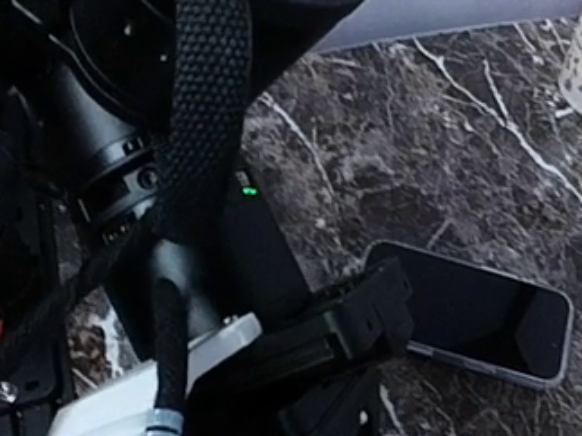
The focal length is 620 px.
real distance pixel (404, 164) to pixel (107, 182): 34.7 cm
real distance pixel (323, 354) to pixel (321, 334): 0.6 cm
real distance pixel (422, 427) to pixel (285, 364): 24.0 cm
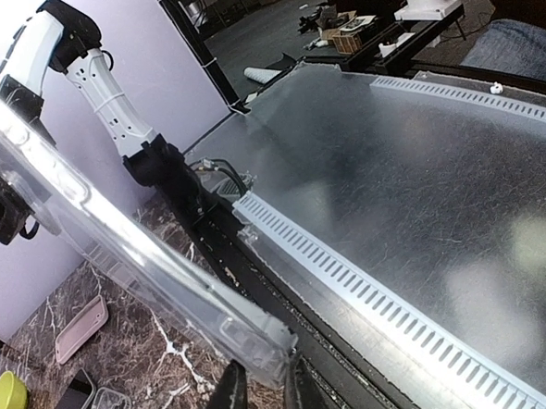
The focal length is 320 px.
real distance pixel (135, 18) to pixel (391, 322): 76.1 cm
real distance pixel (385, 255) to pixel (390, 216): 5.6 cm
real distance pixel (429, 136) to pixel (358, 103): 18.9 cm
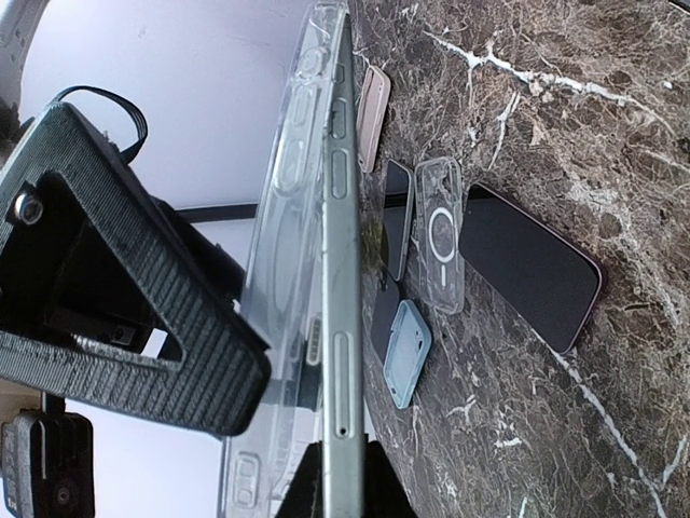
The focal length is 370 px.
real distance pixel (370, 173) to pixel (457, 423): 36.9 cm
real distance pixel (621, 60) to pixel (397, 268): 35.7 cm
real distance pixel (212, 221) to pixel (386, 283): 62.9 cm
